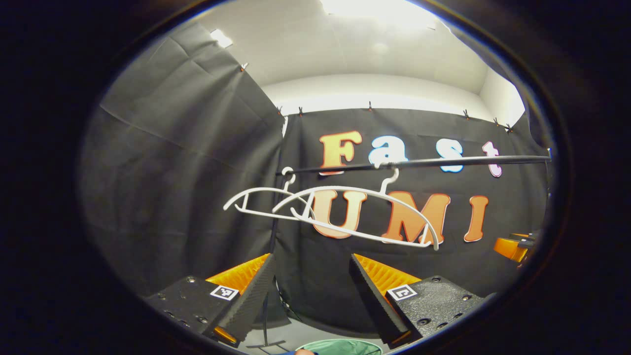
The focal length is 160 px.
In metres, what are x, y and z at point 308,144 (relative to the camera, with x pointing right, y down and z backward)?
(-0.040, -0.265, -1.023)

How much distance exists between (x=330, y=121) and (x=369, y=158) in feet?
1.427

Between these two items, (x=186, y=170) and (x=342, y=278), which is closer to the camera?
(x=186, y=170)

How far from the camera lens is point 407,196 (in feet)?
2.158

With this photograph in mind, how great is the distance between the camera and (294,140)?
1096 millimetres

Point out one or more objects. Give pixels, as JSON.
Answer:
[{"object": "white ceiling", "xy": [355, 44]}]

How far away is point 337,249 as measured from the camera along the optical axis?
761 millimetres

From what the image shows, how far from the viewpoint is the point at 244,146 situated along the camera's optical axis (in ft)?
2.667

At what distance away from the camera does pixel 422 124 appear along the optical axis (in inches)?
30.07

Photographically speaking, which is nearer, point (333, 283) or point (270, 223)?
point (333, 283)

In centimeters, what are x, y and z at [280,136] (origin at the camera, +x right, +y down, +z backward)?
(-26.6, -38.0, -115.2)

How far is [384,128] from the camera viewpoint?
856 mm

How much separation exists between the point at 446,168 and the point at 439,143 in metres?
0.180

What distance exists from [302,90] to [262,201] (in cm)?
184.2

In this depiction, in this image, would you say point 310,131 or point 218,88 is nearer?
point 218,88

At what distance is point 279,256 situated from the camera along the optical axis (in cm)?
89.4

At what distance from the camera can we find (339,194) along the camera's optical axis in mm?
813

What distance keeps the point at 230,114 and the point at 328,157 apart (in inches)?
24.59
